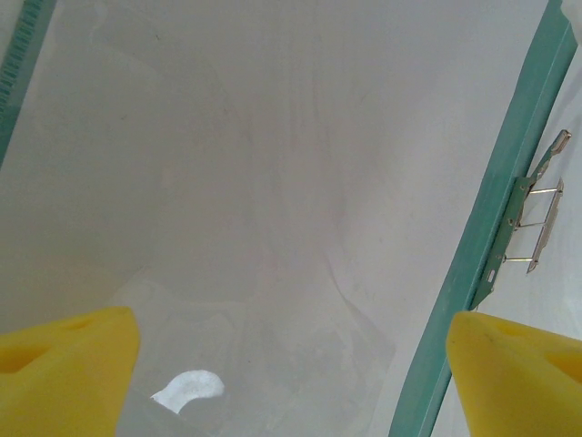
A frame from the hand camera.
What is the current distance between the fingertips and the metal clip near (522, 190)? Report lengths in mm.

215 mm

